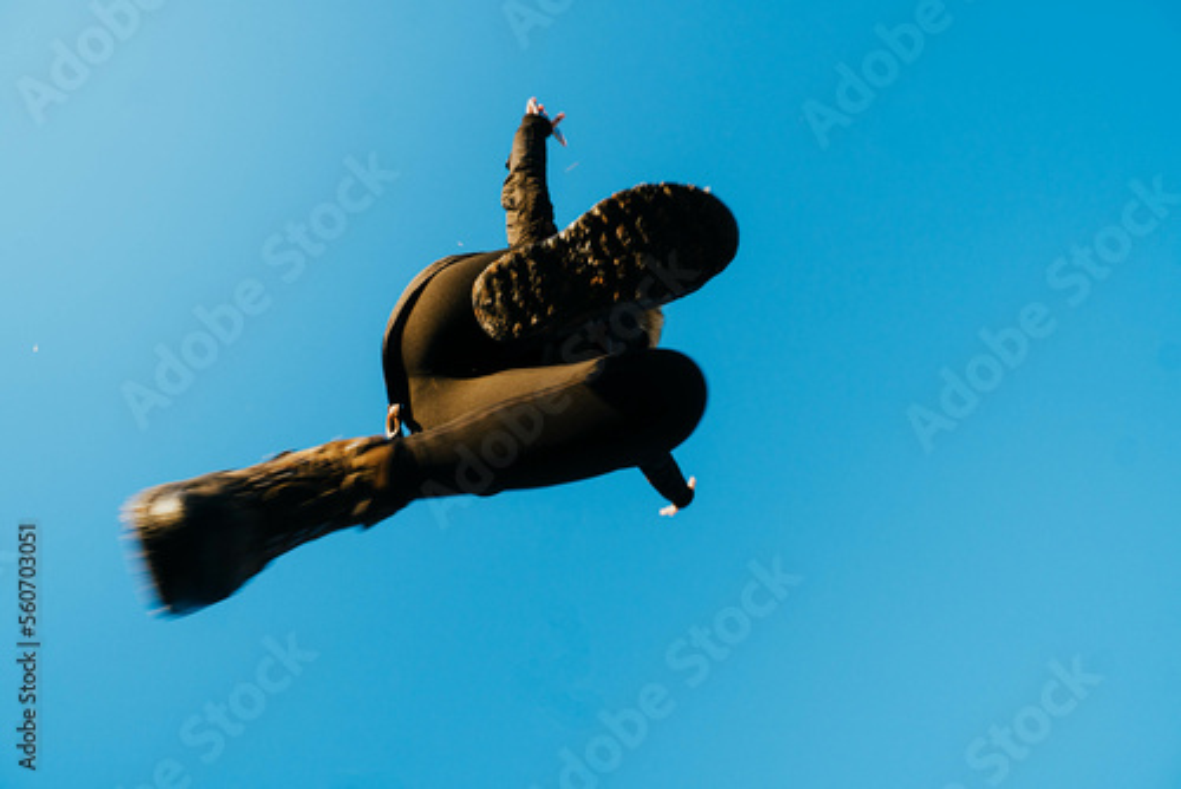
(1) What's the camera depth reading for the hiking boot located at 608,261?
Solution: The depth is 97.7 centimeters.
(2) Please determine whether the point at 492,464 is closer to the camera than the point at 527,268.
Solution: Yes
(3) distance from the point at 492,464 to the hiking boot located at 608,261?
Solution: Looks like 28.2 centimeters.
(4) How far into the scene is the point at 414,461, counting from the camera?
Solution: Close to 85.6 centimeters.
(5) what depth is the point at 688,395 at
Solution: Looks like 86.6 centimeters.
